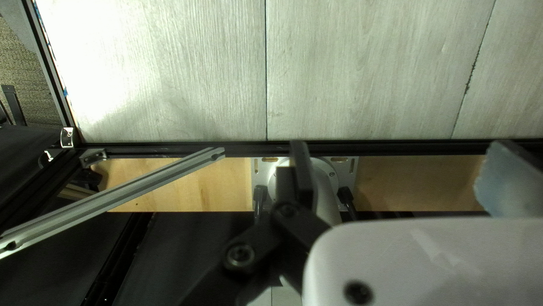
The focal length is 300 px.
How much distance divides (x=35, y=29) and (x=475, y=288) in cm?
54.5

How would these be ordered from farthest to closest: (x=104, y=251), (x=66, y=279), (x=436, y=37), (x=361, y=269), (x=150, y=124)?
(x=104, y=251) > (x=66, y=279) > (x=150, y=124) > (x=436, y=37) > (x=361, y=269)

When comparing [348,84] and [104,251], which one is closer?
[348,84]

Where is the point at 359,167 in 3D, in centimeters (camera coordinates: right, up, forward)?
(16.0, -2.9, 53.5)

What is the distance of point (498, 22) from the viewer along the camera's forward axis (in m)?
0.416

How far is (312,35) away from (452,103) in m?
0.248

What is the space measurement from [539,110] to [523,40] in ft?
0.417

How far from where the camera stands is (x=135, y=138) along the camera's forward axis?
0.507 m

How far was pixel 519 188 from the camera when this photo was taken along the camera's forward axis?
0.412 feet

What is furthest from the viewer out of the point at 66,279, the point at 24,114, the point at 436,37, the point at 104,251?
the point at 24,114

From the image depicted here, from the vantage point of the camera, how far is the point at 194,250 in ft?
2.677

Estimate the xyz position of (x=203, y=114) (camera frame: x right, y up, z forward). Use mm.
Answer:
(-103, 58, 485)

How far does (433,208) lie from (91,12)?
65.3 centimetres

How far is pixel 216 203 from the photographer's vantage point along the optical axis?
1.914ft

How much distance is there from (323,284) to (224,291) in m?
0.034

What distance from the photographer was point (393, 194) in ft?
1.864

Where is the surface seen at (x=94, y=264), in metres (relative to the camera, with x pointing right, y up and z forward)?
(-0.442, -0.288, 0.774)

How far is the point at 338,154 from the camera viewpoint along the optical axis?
19.74 inches

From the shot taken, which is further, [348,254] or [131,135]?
[131,135]

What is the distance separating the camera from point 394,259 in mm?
73

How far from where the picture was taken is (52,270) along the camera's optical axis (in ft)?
2.507

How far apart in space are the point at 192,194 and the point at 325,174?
24.9cm

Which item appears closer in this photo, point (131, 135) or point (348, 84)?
point (348, 84)
